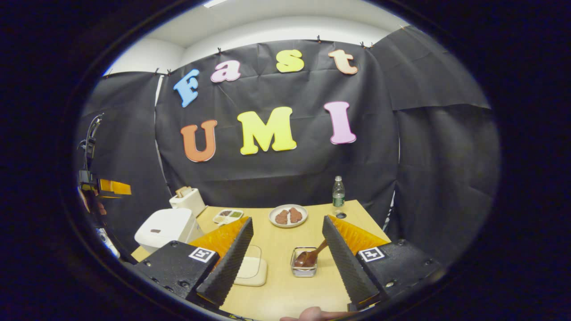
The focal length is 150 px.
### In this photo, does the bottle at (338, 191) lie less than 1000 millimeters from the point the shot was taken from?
yep

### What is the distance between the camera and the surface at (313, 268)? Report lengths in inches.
The camera sees the surface at (313, 268) at a depth of 11.1 inches.

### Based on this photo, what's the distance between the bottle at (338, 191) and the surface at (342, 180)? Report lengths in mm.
The surface at (342, 180) lies at a distance from the bottle at (338, 191) of about 284 millimeters.

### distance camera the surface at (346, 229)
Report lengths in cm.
The camera is separated from the surface at (346, 229) by 10.9 centimeters.

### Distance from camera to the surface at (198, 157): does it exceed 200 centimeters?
nope

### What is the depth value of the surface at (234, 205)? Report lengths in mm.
The surface at (234, 205) sits 931 millimeters from the camera.

